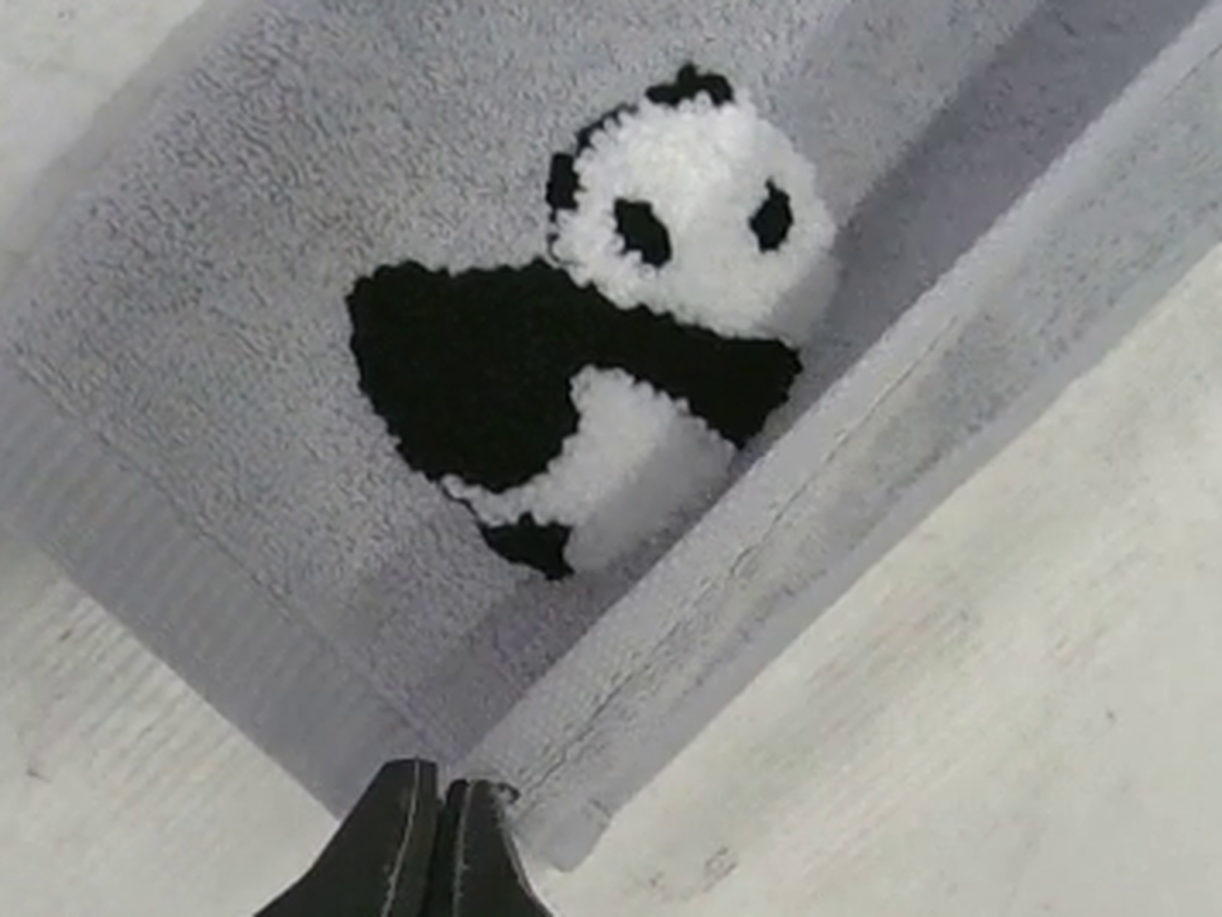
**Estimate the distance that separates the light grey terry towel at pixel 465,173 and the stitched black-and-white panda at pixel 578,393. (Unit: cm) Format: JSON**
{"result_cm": 3.3}

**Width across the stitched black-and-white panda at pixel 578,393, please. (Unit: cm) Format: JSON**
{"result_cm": 4.3}

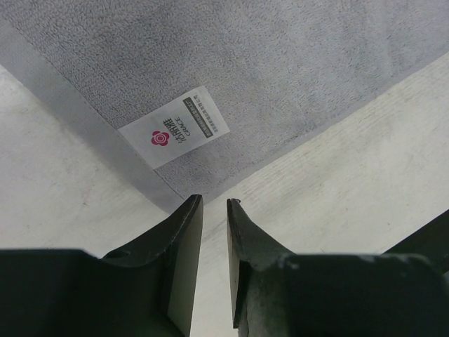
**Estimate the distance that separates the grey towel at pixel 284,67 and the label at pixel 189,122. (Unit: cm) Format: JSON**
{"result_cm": 6.0}

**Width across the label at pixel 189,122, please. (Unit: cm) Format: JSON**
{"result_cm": 2.9}

